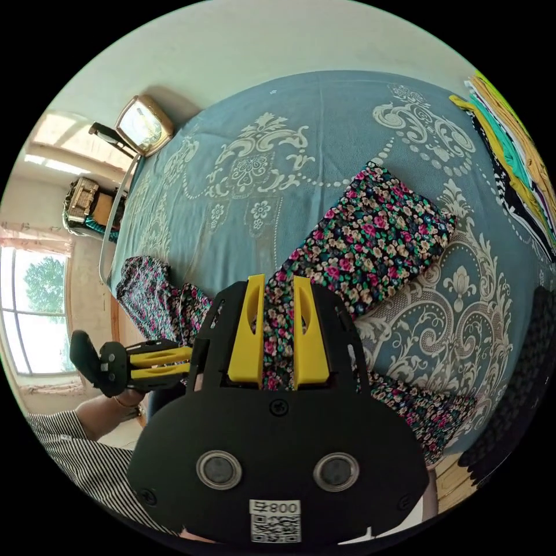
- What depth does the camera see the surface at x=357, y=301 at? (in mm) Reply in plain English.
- Seen from the camera, the surface at x=357, y=301 lies at a depth of 186 mm.
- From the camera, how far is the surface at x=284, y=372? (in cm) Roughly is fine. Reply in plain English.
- The surface at x=284, y=372 sits 21 cm from the camera.
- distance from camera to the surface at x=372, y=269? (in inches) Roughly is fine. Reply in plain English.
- The distance from the camera to the surface at x=372, y=269 is 7 in.
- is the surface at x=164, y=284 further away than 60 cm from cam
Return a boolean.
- false
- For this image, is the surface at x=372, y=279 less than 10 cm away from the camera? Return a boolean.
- false
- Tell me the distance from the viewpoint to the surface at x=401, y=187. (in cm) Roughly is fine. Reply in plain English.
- The surface at x=401, y=187 lies at roughly 16 cm from the camera.
